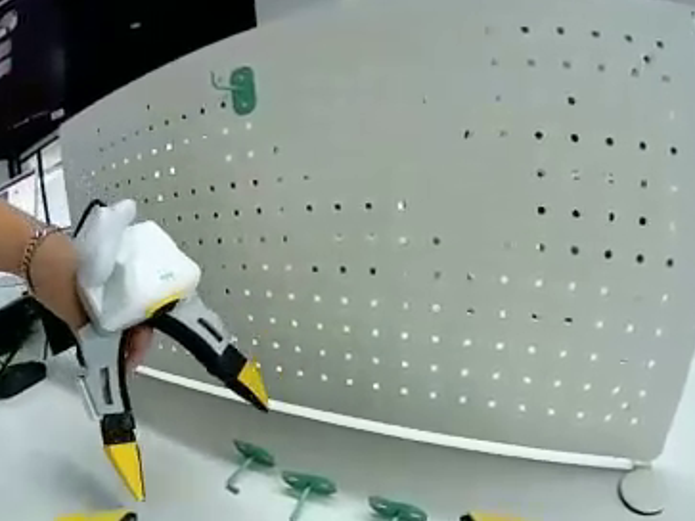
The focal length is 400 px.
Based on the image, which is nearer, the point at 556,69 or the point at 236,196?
the point at 556,69

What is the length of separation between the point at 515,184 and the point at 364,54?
0.475ft

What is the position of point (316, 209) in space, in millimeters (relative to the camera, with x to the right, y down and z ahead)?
(-24, -42, 331)

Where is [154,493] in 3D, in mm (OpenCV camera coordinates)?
(-159, 191, 268)

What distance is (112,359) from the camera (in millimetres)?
243

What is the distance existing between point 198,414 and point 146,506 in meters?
0.14

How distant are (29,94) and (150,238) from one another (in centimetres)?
62.2

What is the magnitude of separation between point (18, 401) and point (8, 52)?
2.203 ft

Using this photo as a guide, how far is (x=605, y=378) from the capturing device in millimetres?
260

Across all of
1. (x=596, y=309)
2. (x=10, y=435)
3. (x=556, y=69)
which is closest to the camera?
(x=556, y=69)

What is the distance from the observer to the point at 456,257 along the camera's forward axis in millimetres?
294

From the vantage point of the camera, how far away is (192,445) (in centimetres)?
33.7

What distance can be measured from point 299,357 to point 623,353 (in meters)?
0.29

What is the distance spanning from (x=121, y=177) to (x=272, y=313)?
0.25 m

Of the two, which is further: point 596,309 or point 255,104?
point 255,104

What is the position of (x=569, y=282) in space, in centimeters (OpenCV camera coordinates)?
(16.1, 0.9, 26.1)

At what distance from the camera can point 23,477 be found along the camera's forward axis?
0.853 ft

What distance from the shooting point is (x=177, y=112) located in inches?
14.34

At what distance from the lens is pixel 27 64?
523 millimetres

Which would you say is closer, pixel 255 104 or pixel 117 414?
pixel 117 414

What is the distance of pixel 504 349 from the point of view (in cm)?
29.2

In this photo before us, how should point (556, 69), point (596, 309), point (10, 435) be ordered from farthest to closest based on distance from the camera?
point (10, 435) > point (596, 309) > point (556, 69)

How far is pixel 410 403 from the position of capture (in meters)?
0.34
